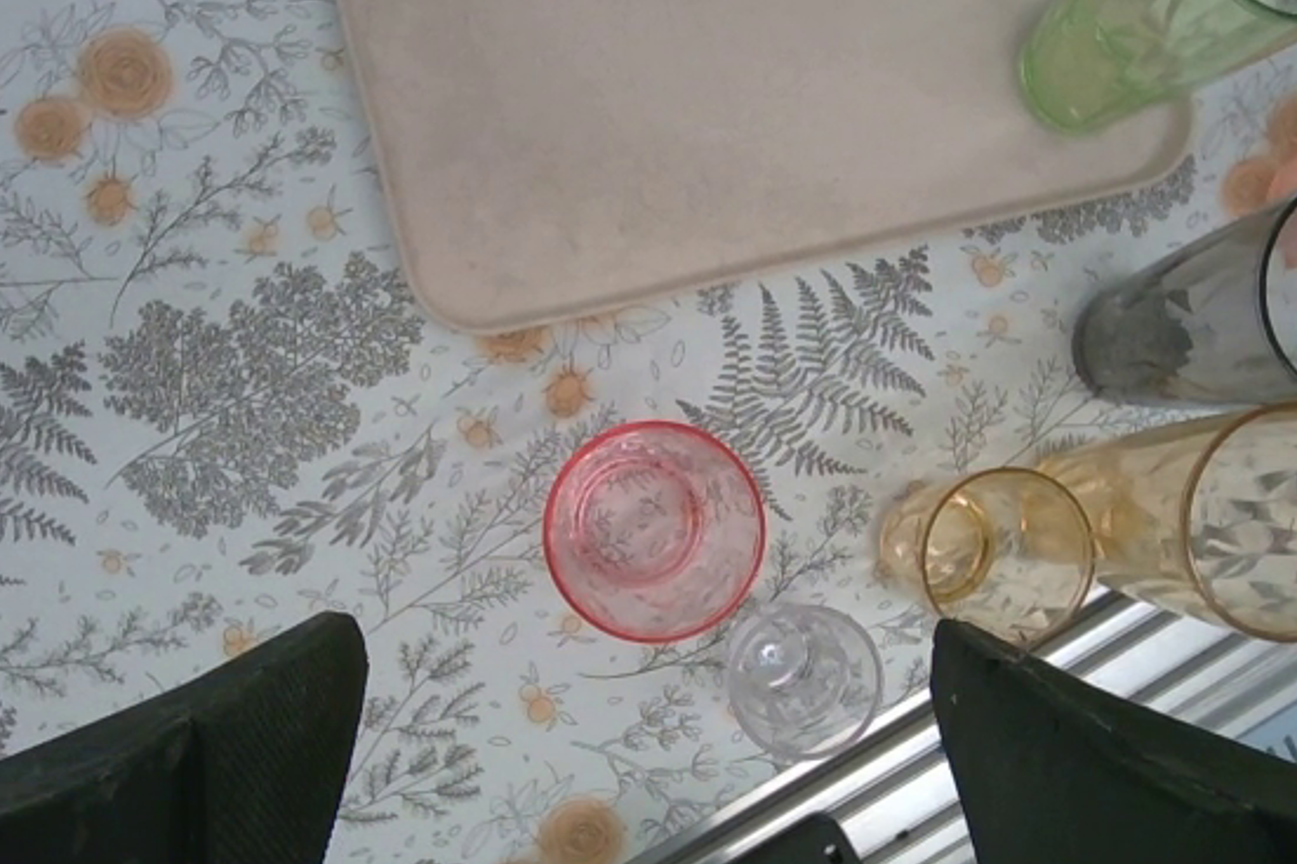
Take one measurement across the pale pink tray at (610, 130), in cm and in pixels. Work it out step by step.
Physical span ≈ 38.8 cm
Edges: (375, 142), (1187, 142)
Span in the image = 1187 - 375 = 812 px
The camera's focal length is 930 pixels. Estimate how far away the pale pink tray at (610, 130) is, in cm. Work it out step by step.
Depth = focal length · physical span / span in the image = 930 · 38.8 / 812 = 44.4 cm
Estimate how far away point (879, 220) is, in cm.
43.5
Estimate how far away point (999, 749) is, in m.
0.120
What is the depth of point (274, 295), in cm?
41.7
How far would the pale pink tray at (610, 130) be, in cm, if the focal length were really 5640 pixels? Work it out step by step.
Depth = focal length · physical span / span in the image = 5640 · 38.8 / 812 = 269.5 cm
